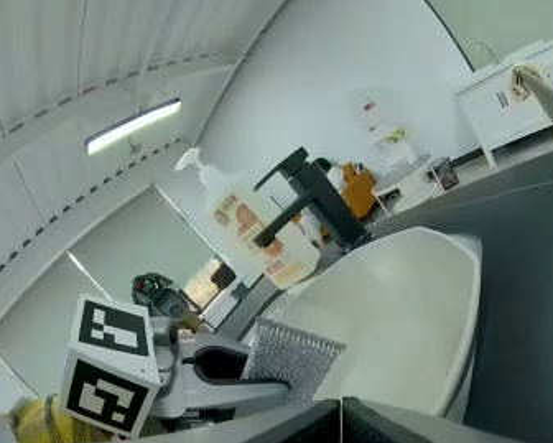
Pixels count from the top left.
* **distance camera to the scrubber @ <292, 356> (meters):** 0.21
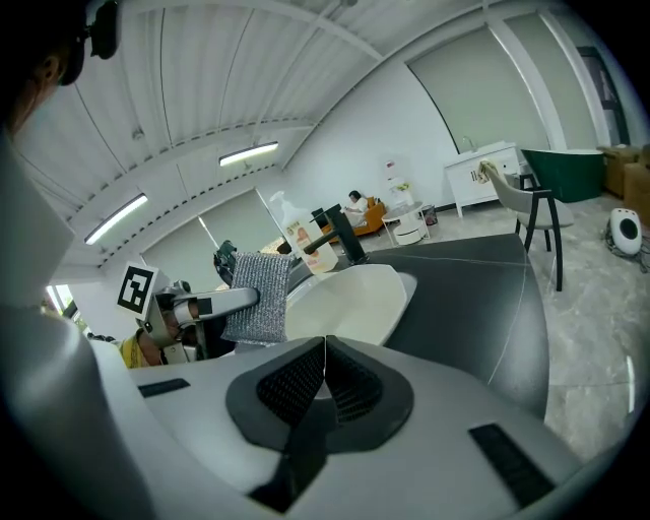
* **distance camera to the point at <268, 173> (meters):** 4.00
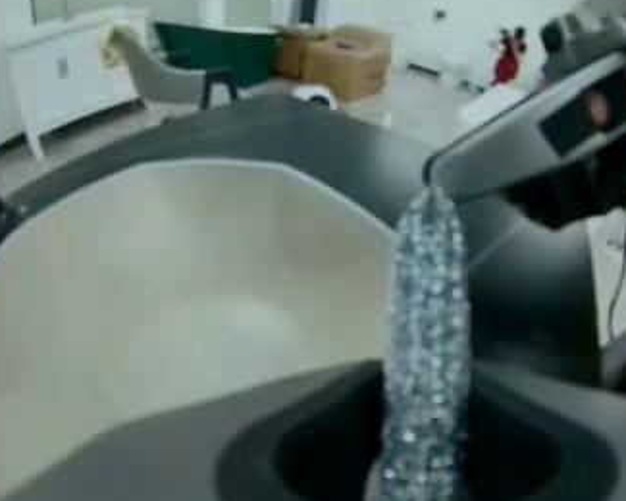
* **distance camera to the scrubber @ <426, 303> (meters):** 0.08
